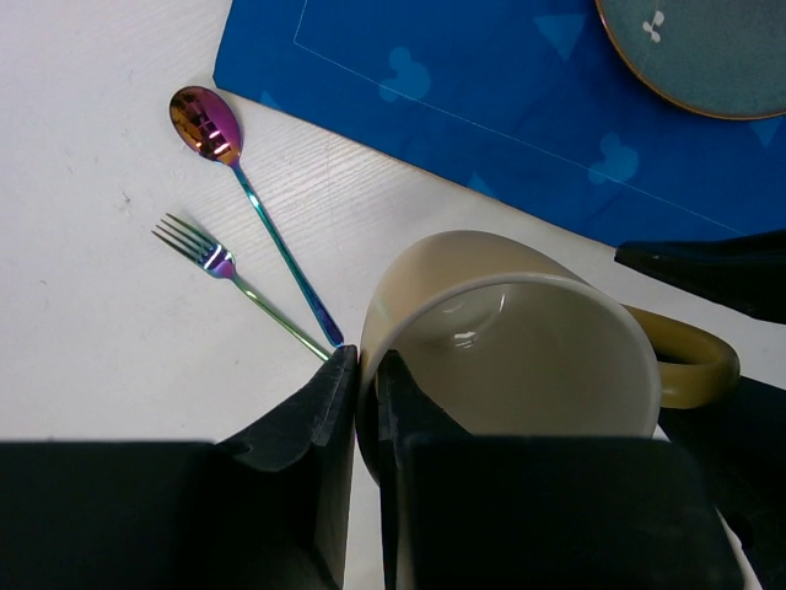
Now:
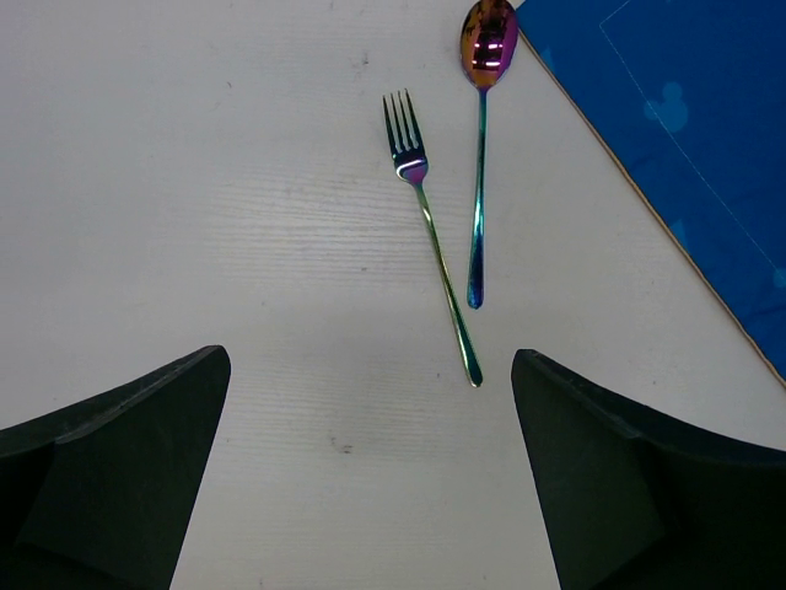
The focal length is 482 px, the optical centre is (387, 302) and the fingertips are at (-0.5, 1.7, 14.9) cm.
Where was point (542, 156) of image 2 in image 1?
[319, 189]
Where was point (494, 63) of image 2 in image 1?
[222, 147]
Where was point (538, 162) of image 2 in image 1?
[319, 196]
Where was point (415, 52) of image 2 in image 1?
[158, 166]
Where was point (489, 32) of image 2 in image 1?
[200, 126]
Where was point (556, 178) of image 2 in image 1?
[343, 200]
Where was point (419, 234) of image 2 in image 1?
[259, 314]
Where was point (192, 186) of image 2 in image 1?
[74, 372]
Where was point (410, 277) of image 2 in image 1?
[275, 349]
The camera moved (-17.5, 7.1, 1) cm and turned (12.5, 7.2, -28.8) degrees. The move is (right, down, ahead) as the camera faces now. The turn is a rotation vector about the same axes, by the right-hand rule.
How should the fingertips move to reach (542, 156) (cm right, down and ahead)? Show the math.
Match in image 1: (319, 189)
Lens distortion: small
With the camera's turn undone = (319, 189) rotated by (-12.5, -7.2, 28.8) degrees = (298, 258)
Disparity in x = 298 - 542 = -244 px
Pixels from centre = 298 - 387 = -89 px
Depth = (focal length * move right - pixels from centre * move ahead) / disparity = (482 * (-17.5) - (-89) * 1) / (-244) = (-8435 - (-89)) / (-244) = -8346 / (-244) = 34.2 cm
Right of the camera = (x - centre x) * depth / focal length = (542 - 387) * 34.2 / 482 = 11.0 cm
Down from the camera = (y - centre y) * depth / focal length = (156 - 302) * 34.2 / 482 = -10.4 cm
Offset = (right, down, depth) - fingertips = (11.0, -10.4, 34.2) - (-0.5, 1.7, 14.9) = (11.5, -12.1, 19.3) cm
Would closing now pinch that exact spot? no
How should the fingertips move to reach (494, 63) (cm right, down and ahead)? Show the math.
Match in image 1: (222, 147)
Lens distortion: small
With the camera's turn undone = (222, 147) rotated by (-12.5, -7.2, 28.8) degrees = (236, 177)
Disparity in x = 236 - 494 = -258 px
Pixels from centre = 236 - 387 = -151 px
Depth = (focal length * move right - pixels from centre * move ahead) / disparity = (482 * (-17.5) - (-151) * 1) / (-258) = (-8435 - (-151)) / (-258) = -8284 / (-258) = 32.1 cm
Right of the camera ≈ 7.2 cm
Down from the camera ≈ -16.1 cm
Offset = (right, down, depth) - fingertips = (7.2, -16.1, 32.1) - (-0.5, 1.7, 14.9) = (7.7, -17.8, 17.2) cm
Would closing now pinch that exact spot? no
